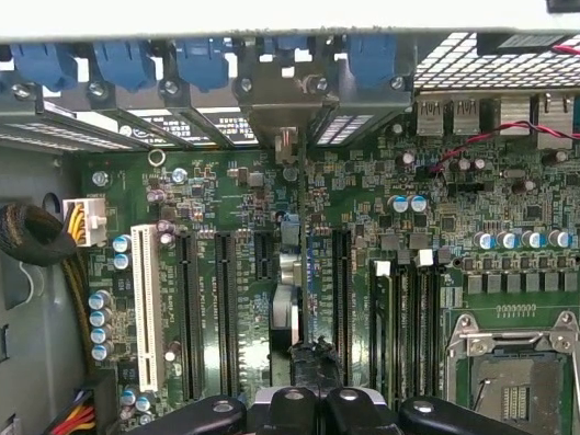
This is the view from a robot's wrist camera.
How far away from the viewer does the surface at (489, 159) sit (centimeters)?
22.6

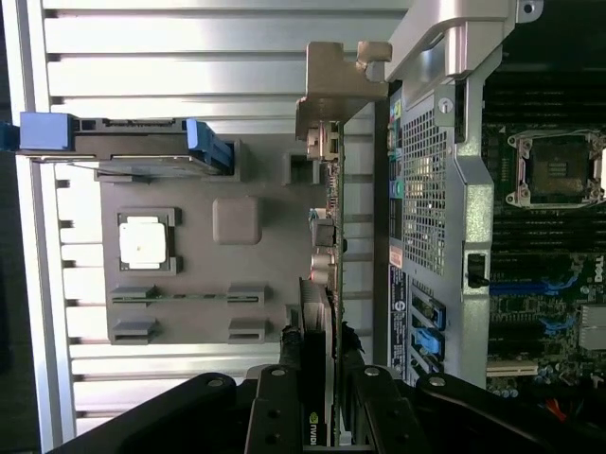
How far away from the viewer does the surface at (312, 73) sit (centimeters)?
11.1

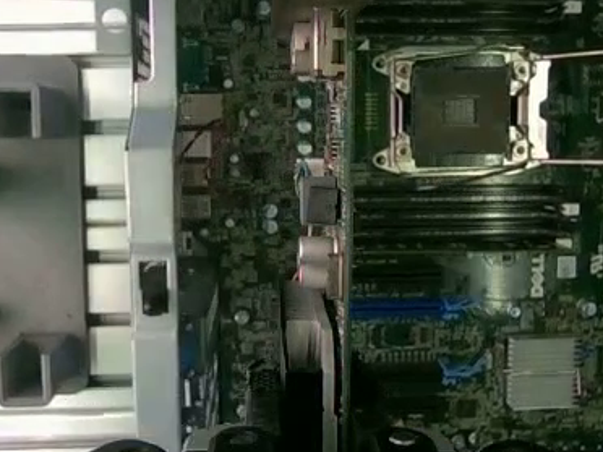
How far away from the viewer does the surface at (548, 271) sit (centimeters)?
39.1

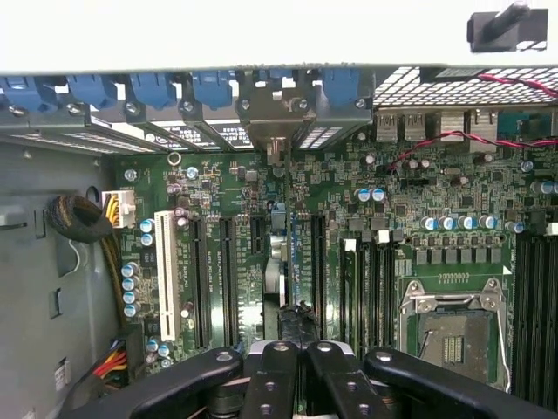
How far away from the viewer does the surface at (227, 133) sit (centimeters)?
16.2

